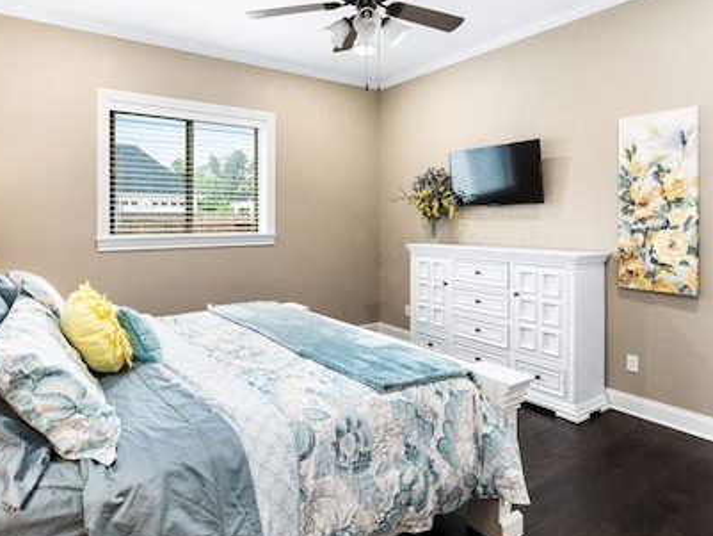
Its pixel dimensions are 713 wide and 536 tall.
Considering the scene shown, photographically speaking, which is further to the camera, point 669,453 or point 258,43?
point 258,43

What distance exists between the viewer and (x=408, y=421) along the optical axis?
1823 millimetres

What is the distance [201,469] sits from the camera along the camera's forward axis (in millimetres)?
1321

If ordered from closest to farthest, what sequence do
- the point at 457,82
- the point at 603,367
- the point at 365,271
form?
the point at 603,367 < the point at 457,82 < the point at 365,271

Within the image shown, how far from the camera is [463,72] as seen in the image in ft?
14.5

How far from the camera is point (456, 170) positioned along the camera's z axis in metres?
4.47

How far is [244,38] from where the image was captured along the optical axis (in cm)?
387

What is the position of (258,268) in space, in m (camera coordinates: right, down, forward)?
(-0.96, -0.01, 4.57)

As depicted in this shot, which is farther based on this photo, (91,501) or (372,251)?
(372,251)

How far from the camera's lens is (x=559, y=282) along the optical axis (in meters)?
3.44

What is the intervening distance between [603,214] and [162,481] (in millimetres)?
3385

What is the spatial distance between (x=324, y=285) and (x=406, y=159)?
159 cm

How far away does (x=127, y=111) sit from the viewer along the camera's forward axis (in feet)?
12.2

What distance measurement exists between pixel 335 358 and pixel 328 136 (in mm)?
3360

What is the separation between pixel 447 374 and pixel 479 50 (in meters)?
3.36

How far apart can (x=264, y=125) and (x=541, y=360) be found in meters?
3.12

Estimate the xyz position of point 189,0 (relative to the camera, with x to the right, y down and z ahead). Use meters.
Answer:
(-1.20, -1.91, 3.18)

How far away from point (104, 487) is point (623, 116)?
368 cm

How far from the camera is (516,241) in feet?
13.6

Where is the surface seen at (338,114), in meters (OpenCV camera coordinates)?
(-0.20, -1.65, 5.02)

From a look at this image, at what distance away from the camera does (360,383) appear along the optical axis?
188 centimetres

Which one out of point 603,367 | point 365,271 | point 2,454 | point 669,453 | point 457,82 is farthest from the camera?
point 365,271

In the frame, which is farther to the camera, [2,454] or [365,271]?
[365,271]
